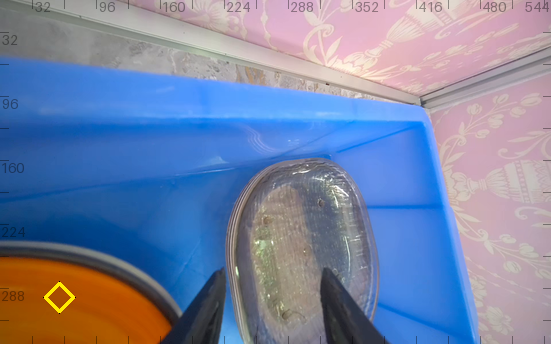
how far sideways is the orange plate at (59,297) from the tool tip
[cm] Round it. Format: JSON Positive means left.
{"left_cm": 7}
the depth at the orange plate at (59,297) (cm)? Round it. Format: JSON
{"answer_cm": 7}
